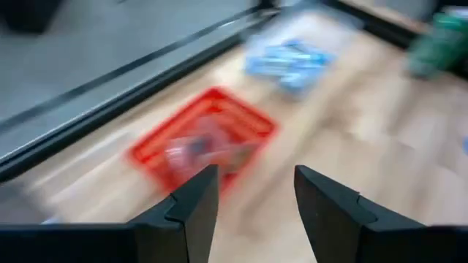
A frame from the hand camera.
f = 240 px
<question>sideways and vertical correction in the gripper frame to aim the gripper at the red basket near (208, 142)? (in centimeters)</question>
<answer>left: 4.5 centimeters, then down: 5.8 centimeters</answer>
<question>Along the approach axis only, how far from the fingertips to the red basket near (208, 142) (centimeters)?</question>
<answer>approx. 18.2 centimeters</answer>
